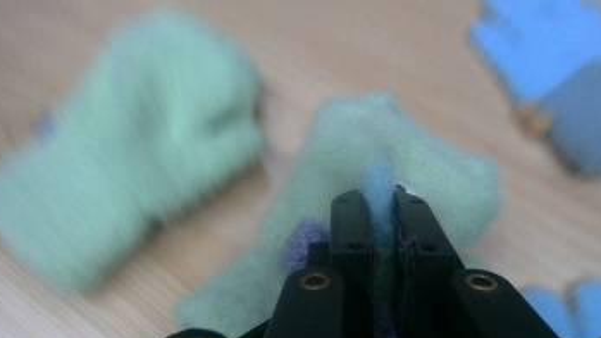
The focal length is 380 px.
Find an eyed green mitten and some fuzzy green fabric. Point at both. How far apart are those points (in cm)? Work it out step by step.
Eyed green mitten: pixel (152, 140), depth ≈ 13.2 cm
Fuzzy green fabric: pixel (446, 169), depth ≈ 11.7 cm
Offset across the image ≈ 10.1 cm
Depth offset = 13.2 − 11.7 = 1.5 cm
Distance = √(offset across the image² + depth offset²) = √(10.1² + 1.5²) = 10.2 cm
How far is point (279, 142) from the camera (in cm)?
16.3
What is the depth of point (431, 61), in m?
0.193
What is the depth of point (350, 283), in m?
0.076
